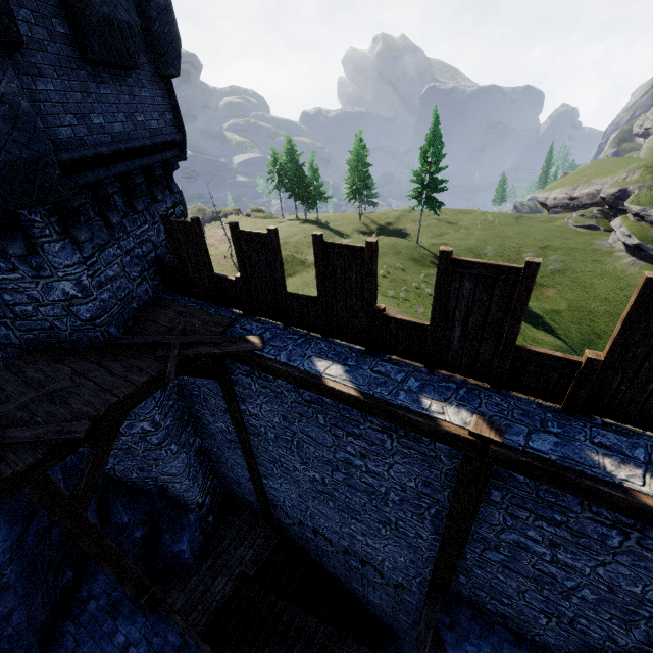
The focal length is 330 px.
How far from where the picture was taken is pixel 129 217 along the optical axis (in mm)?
7176

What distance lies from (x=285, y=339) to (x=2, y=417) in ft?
14.9

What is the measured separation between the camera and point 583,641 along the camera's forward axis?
542 centimetres

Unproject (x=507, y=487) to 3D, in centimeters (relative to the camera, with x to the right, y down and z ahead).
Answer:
(252, 224, 455)

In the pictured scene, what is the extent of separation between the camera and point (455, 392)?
4.95 metres

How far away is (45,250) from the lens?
5391mm

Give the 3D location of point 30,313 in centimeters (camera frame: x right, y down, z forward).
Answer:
(-552, -24, 609)

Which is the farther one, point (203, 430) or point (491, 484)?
point (203, 430)

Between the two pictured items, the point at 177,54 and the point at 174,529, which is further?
the point at 174,529

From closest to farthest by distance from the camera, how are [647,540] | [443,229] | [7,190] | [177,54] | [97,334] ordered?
[647,540]
[7,190]
[97,334]
[177,54]
[443,229]

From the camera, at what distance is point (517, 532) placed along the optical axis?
4906 millimetres

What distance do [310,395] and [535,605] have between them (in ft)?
17.3

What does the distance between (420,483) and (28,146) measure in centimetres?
767

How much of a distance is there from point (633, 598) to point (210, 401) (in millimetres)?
8347

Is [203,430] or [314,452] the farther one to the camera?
[203,430]

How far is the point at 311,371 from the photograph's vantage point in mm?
5551

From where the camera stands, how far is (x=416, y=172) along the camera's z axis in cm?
3941

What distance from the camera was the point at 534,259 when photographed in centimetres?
386

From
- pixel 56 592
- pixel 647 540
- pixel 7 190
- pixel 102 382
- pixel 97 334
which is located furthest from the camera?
pixel 56 592

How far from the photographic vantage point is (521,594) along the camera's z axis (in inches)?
222

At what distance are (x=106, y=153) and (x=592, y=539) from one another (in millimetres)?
9545

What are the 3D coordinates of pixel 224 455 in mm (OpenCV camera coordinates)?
(-3088, 3925, 9930)

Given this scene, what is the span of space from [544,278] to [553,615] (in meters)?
40.7
